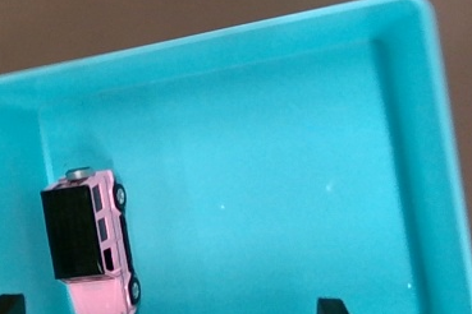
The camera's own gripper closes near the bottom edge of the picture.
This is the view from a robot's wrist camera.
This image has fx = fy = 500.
Input: What's the along-axis gap between the gripper tips and the pink jeep toy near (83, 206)? (in m)
Output: 0.211 metres
Input: How much lateral travel brings the tool tip in line with the pink jeep toy? (in m)
Output: left by 0.081 metres
